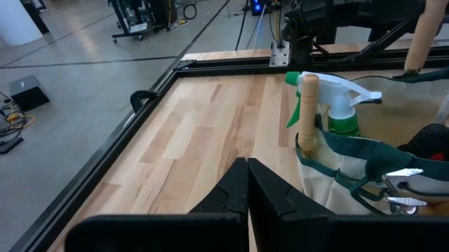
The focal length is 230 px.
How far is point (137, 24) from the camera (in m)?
4.18
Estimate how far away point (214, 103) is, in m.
0.56
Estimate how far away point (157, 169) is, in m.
0.42
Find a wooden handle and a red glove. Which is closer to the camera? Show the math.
Wooden handle: at (306, 105), depth ≈ 22.0 cm
Red glove: at (435, 141), depth ≈ 18.6 cm
Compare the depths: 18.6 < 22.0
Closer: red glove
